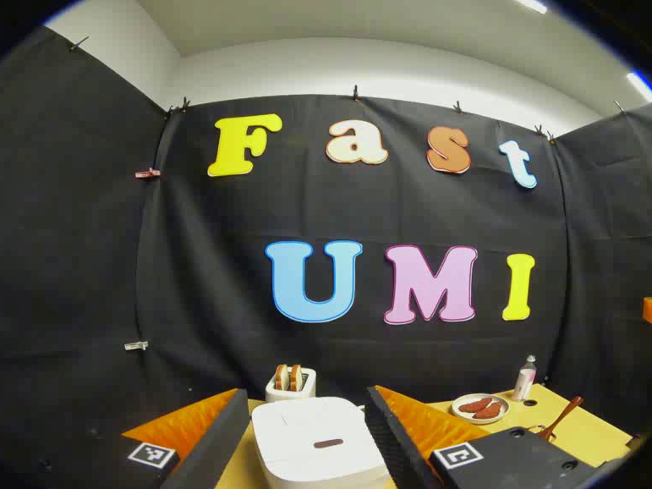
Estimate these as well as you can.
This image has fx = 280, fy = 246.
**Depth estimate for the toaster at <291, 383>, please.**
roughly 64.3 cm

**Depth estimate for the spot at pixel <479, 358>, please.**
roughly 77.5 cm

**Depth estimate for the spot at pixel <266, 314>, please.**
roughly 88.2 cm

